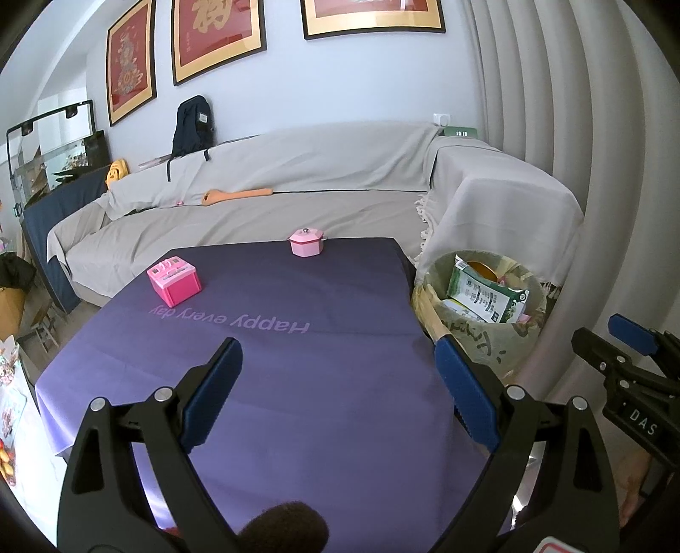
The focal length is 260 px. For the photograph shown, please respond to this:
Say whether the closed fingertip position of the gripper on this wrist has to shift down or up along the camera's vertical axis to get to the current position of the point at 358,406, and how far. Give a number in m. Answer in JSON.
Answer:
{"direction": "down", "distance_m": 0.087}

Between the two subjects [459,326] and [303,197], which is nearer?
[459,326]

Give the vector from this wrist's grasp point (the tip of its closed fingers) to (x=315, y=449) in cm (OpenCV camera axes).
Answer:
(-1.7, 11.2, 4.8)

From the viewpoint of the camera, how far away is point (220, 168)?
1158 mm

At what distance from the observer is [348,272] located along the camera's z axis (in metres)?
0.43

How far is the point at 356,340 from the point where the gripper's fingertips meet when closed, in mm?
166

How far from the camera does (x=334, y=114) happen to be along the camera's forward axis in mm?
1141

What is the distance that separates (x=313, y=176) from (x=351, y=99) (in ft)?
1.55

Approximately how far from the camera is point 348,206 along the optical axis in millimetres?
832

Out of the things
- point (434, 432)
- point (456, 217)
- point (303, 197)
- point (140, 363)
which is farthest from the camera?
point (303, 197)

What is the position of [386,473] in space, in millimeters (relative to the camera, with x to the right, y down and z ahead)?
(38, 156, 155)

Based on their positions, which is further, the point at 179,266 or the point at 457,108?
the point at 457,108

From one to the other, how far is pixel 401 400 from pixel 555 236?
48.8cm

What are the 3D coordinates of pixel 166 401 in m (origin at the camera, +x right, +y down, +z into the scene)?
(-0.053, 0.040, 0.061)

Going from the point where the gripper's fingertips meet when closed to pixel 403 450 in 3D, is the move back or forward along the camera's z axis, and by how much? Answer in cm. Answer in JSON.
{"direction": "forward", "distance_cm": 4.0}

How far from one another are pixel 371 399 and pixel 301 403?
2.58 inches

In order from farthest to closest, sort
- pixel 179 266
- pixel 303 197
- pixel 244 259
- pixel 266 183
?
1. pixel 266 183
2. pixel 303 197
3. pixel 244 259
4. pixel 179 266

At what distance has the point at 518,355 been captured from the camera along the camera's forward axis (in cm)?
26.9

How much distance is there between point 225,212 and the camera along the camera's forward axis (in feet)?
3.01

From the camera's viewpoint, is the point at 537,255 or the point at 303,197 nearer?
the point at 537,255

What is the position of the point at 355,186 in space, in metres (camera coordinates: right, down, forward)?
(0.074, -0.354, 1.053)

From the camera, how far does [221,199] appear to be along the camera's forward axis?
1165 millimetres

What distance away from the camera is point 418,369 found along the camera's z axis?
24.3 centimetres

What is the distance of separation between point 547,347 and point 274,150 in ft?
4.08

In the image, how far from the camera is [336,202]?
2.851 feet

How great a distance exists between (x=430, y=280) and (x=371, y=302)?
10.8cm

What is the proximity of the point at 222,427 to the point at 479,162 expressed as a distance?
658mm
